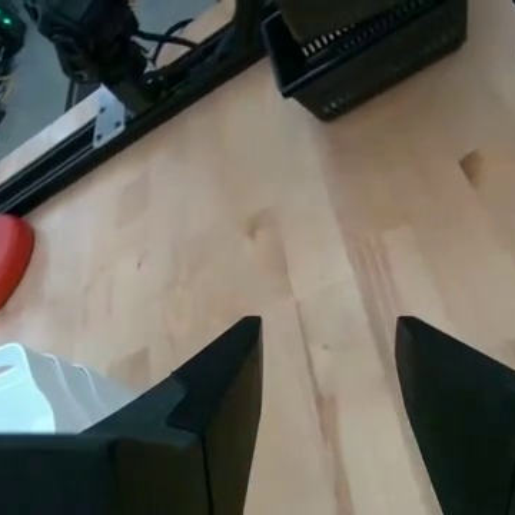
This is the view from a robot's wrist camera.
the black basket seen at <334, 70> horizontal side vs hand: Right
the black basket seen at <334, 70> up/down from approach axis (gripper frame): Up 2.8 inches
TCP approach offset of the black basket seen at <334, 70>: 11.0 inches
